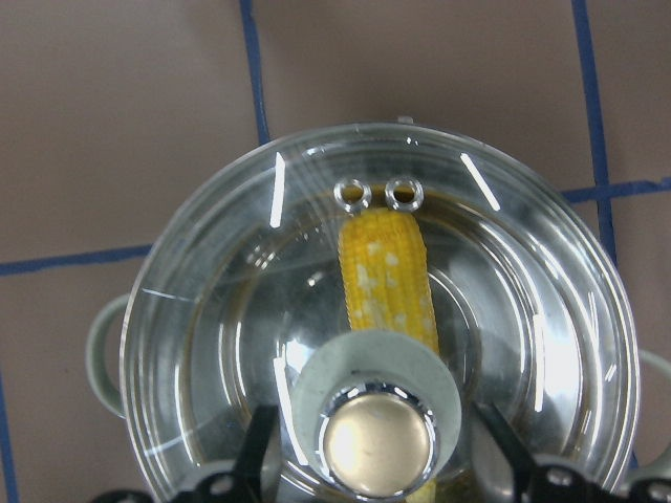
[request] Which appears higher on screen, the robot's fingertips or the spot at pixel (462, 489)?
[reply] The robot's fingertips
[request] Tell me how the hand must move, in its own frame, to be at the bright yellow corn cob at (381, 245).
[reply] 0.012 meters right, 0.048 meters up and 0.116 meters forward
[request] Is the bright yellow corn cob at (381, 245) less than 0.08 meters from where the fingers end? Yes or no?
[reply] No
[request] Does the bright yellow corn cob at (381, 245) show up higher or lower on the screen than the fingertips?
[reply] Higher
